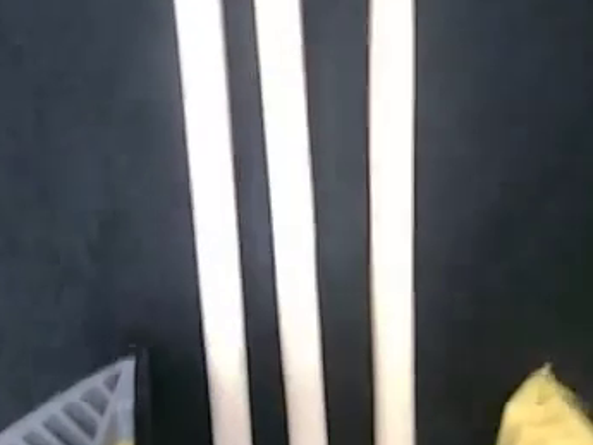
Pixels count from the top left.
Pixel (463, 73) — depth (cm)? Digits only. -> 12.0
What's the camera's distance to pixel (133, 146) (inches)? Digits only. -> 4.7
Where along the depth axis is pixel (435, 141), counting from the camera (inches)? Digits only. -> 4.7
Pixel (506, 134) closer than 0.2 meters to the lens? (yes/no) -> yes
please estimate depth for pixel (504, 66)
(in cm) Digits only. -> 12.0
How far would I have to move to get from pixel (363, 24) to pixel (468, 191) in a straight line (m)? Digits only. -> 0.029
